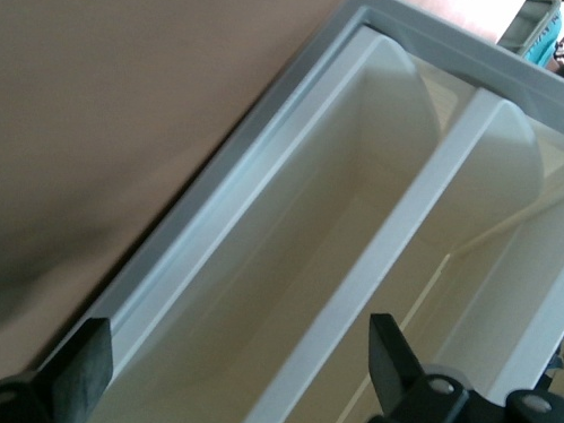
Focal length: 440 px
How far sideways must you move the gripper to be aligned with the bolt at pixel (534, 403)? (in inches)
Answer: 2.7 inches to the right.
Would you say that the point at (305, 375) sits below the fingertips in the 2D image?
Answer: Yes.
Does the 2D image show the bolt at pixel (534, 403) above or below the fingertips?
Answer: Below.
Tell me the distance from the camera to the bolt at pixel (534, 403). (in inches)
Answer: 3.7 inches.
